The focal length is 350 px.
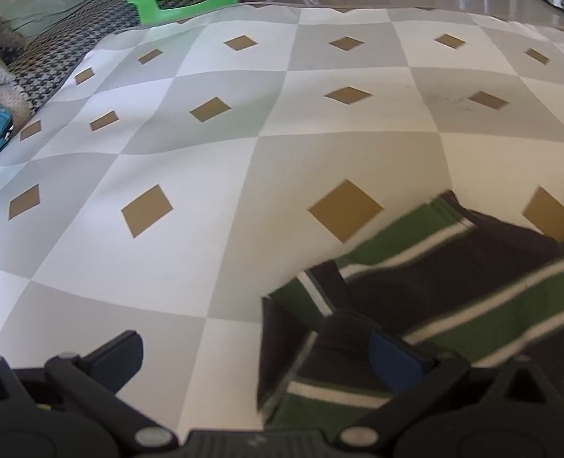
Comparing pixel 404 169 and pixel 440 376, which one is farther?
pixel 404 169

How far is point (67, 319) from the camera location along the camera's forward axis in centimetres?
22.1

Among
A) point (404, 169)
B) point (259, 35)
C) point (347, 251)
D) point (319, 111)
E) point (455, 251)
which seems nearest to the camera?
point (455, 251)

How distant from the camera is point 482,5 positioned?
1.336 metres

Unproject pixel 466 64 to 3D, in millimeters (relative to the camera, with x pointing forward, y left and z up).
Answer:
(399, -260, 234)

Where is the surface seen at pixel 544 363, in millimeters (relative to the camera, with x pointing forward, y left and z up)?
(137, -144, -68)

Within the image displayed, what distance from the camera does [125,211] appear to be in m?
0.294

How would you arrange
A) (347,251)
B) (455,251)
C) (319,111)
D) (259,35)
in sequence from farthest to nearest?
(259,35)
(319,111)
(347,251)
(455,251)

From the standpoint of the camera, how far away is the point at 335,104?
1.167 feet

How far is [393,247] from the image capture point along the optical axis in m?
0.210

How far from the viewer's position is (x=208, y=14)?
61.7 cm

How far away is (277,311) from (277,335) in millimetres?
15

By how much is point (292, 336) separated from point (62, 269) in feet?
0.677

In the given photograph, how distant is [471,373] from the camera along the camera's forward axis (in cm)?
8.4

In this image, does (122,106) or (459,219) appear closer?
(459,219)

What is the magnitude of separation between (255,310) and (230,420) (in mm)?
72

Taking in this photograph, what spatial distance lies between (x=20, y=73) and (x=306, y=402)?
73.4 cm

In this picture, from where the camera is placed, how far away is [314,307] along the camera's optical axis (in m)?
0.197

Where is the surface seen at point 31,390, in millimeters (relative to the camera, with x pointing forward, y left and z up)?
(71, 71, -45)

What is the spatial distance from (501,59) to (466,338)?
461 millimetres

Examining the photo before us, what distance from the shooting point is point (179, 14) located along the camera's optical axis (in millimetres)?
673

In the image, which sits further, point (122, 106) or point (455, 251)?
point (122, 106)

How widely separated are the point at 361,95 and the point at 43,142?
0.459 metres
